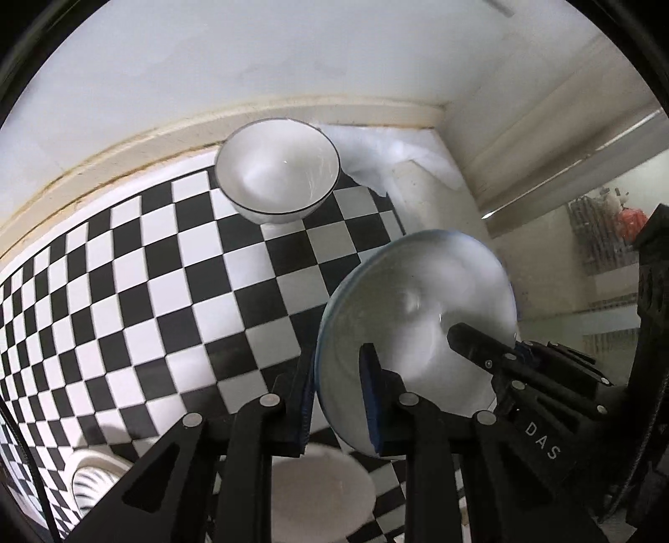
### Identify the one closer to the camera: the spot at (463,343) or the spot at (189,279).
spot at (463,343)

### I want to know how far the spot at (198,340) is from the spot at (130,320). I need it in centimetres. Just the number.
8.2

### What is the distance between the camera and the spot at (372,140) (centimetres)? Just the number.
28.4

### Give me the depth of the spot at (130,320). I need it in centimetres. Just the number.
19.5

